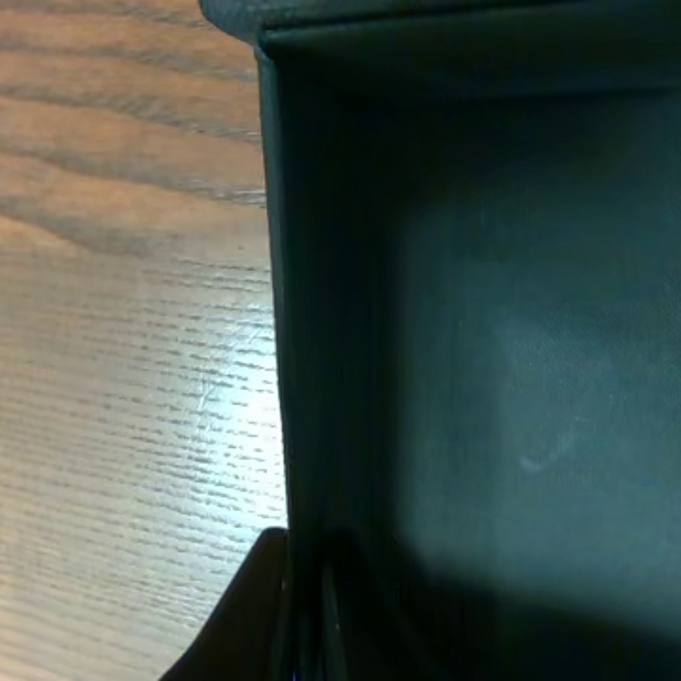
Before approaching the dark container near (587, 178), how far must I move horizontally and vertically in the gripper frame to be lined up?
Move 5.6 centimeters to the right and 4.8 centimeters up.
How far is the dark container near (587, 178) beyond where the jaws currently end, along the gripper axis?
5.0 centimeters.
